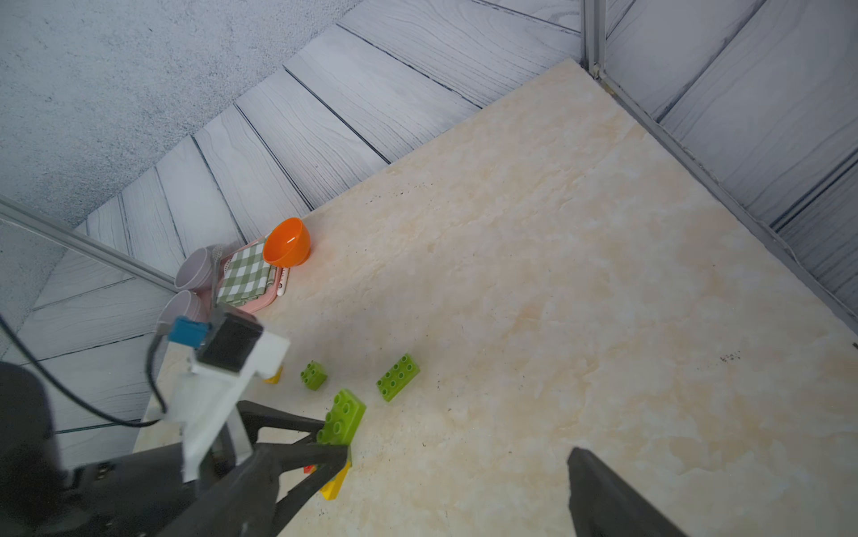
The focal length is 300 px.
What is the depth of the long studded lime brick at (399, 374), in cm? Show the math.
Real span ≈ 6.4 cm
Opposite edges: (380, 394), (413, 361)
Span in pixels = sqrt((413 - 380)^2 + (394 - 361)^2) = 47 px
Depth = focal length * real span / span in pixels = 300 * 6.4 / 47 = 40.9 cm
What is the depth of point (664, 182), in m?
0.385
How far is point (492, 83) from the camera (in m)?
0.570
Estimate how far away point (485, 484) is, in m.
0.329
